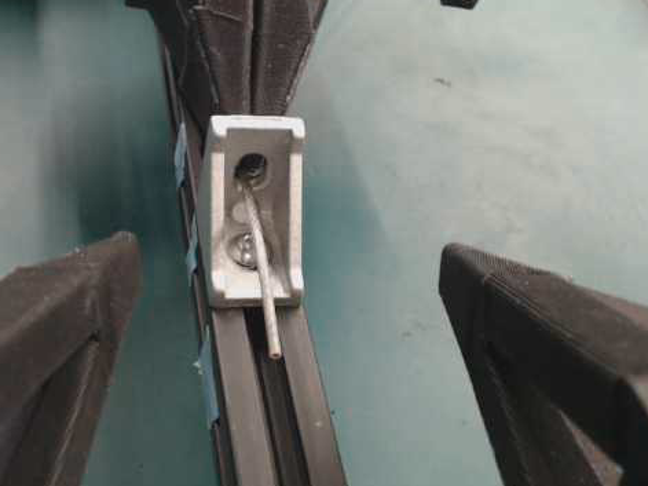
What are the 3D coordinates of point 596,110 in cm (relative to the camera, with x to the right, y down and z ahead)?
(9.5, -4.6, 31.2)

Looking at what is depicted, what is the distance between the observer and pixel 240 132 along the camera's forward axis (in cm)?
17.1

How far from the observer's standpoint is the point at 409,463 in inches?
7.91

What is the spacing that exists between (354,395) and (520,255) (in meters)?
0.074

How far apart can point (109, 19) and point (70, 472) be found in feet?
0.669

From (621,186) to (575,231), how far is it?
31 mm

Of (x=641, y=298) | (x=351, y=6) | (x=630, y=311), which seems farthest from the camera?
(x=351, y=6)

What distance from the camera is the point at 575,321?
108 millimetres

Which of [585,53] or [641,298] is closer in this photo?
[641,298]

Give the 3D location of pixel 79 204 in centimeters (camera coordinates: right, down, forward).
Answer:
(-6.6, -1.0, 23.4)

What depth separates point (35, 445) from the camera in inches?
4.63

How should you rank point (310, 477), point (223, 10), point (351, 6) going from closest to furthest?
point (310, 477) < point (223, 10) < point (351, 6)

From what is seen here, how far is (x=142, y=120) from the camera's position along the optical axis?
0.857 feet

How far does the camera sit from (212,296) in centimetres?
17.1

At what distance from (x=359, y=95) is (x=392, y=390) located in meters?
0.115

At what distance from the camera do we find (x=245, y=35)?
0.584ft

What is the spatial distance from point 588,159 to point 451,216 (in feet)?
0.203

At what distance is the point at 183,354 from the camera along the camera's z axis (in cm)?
20.8

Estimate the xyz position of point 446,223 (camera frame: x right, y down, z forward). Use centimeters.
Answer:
(3.6, -0.6, 25.7)

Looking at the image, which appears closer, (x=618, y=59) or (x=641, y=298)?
(x=641, y=298)

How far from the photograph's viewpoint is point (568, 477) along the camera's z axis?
12.0cm

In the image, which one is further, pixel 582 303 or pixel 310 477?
pixel 310 477

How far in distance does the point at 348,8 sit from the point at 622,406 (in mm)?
259
